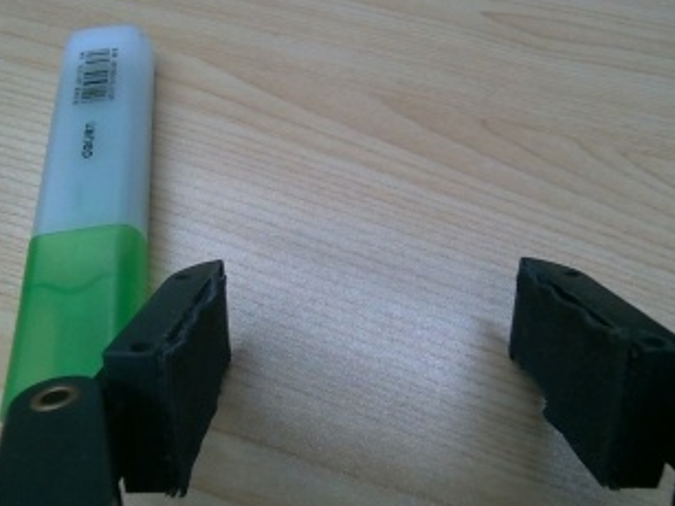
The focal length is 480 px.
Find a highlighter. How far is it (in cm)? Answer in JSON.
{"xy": [89, 214], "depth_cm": 10.7}
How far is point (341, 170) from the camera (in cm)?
13.4
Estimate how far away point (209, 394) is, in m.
0.079
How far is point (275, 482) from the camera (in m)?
0.094
